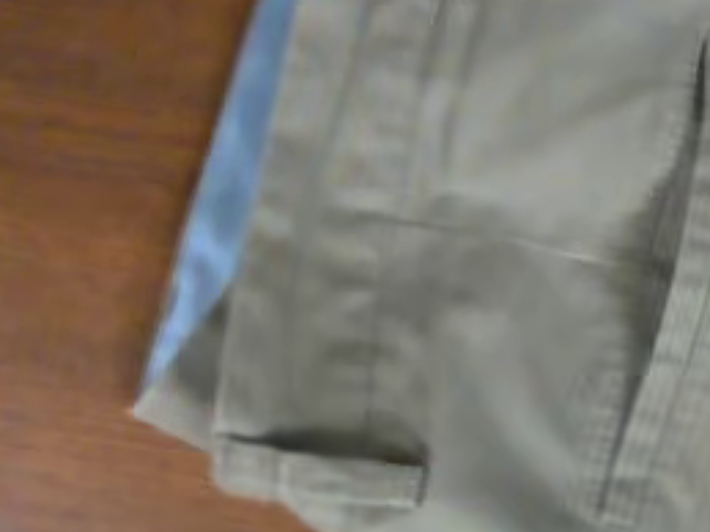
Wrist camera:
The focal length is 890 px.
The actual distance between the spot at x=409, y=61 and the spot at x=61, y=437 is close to 0.142 m.
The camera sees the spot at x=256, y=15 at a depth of 0.268 m.
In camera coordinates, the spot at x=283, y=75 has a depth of 0.266 m.
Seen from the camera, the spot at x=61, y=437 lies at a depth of 0.266 m.
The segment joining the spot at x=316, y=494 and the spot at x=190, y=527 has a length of 0.036 m.
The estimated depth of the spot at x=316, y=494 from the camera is 0.257 m.
